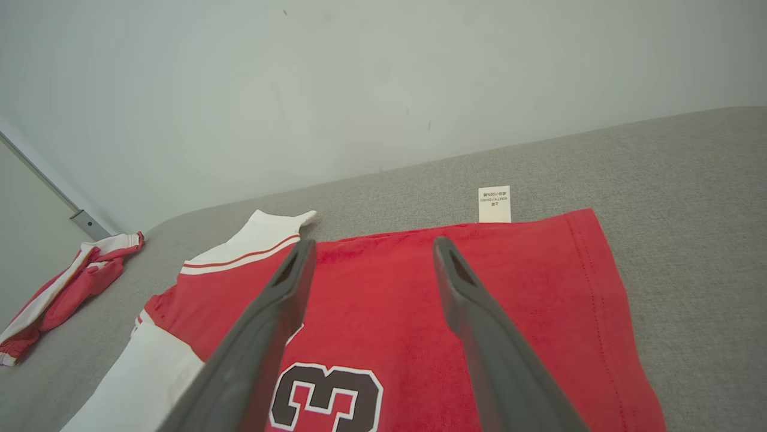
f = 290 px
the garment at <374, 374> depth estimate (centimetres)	18.5
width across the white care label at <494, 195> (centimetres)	2.5
